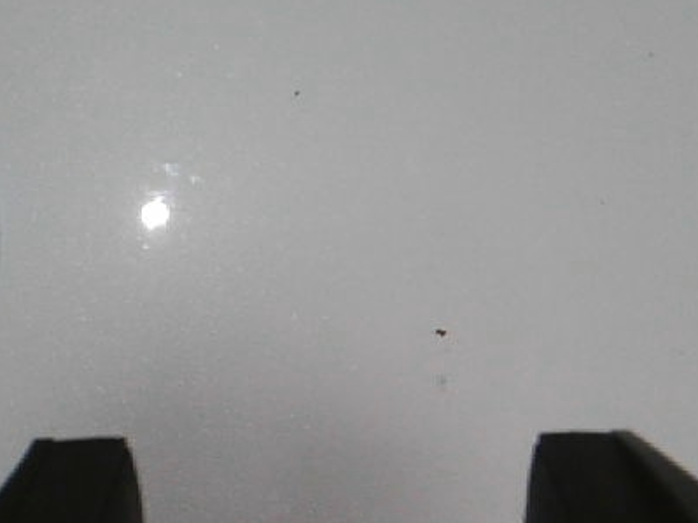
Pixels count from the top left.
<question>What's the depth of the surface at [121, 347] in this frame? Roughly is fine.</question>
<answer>That's 13 in.</answer>
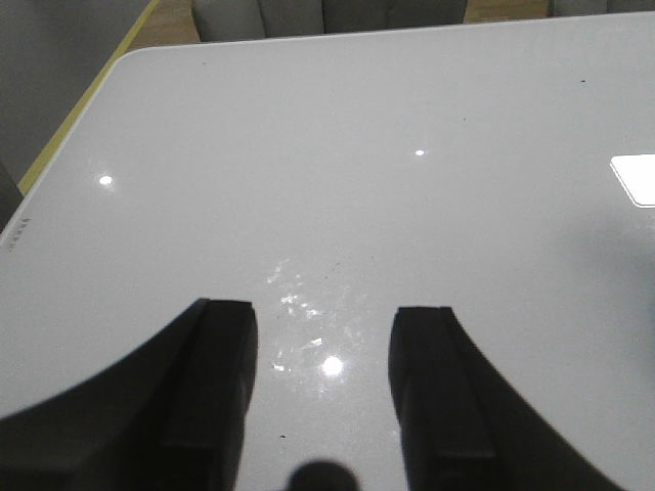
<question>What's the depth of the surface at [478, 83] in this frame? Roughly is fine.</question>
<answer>That's 25 in.</answer>
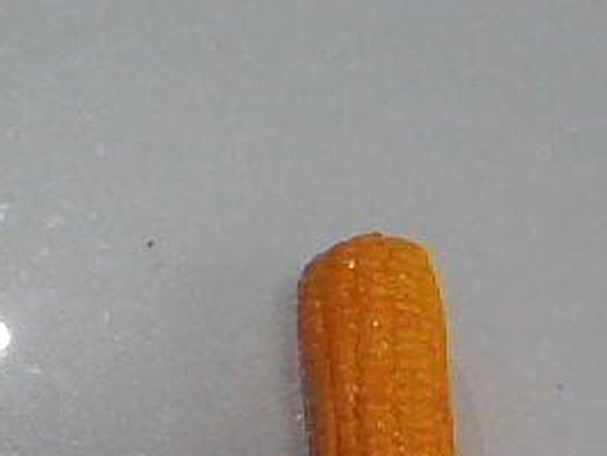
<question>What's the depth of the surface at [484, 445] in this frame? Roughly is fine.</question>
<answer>That's 14 in.</answer>
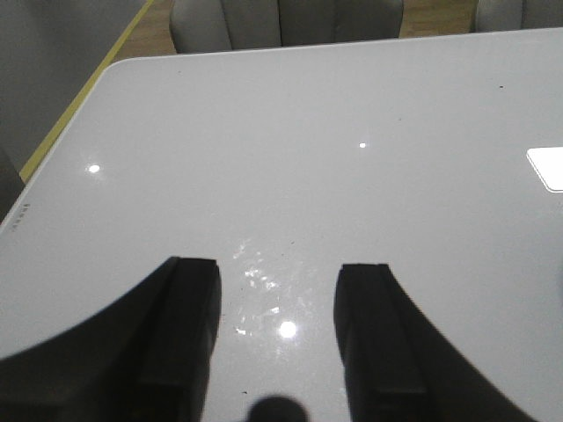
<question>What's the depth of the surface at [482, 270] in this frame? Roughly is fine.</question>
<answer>That's 15 in.</answer>
